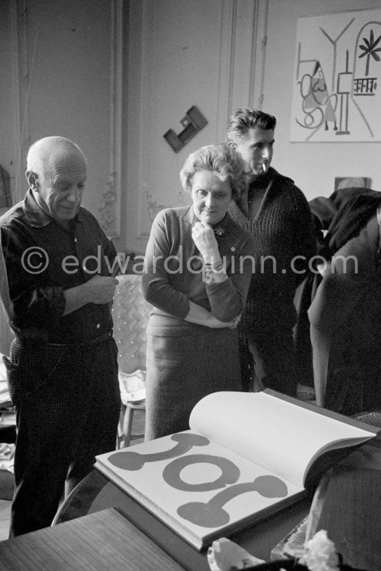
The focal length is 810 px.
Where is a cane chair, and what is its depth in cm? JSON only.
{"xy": [130, 344], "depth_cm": 376.3}
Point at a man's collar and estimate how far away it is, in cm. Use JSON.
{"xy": [39, 212], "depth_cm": 254.5}
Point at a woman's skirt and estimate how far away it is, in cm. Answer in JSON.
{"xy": [187, 375], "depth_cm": 277.0}
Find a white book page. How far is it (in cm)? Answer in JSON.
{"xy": [271, 430], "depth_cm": 194.8}
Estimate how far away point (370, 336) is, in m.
3.361
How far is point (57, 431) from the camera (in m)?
2.594
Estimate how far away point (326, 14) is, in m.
4.417
